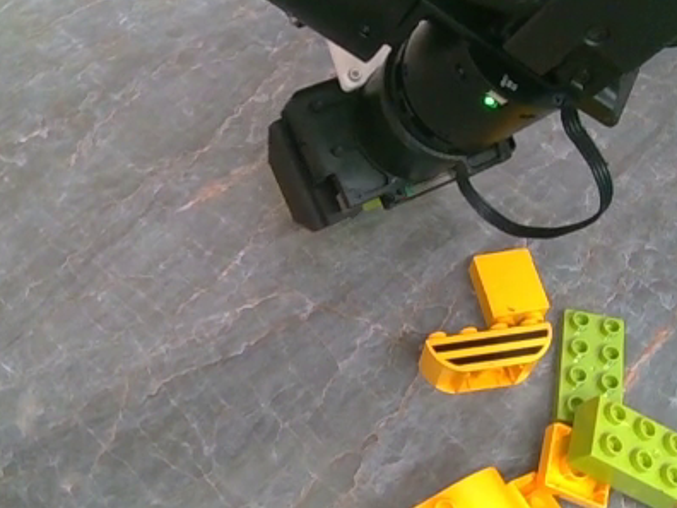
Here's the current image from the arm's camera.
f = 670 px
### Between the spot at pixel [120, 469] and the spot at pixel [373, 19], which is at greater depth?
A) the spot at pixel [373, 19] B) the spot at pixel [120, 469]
B)

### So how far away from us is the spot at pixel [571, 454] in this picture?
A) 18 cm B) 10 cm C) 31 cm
C)

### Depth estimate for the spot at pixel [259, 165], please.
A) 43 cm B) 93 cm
A)

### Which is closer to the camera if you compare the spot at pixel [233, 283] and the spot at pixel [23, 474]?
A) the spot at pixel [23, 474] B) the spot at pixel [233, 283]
A)

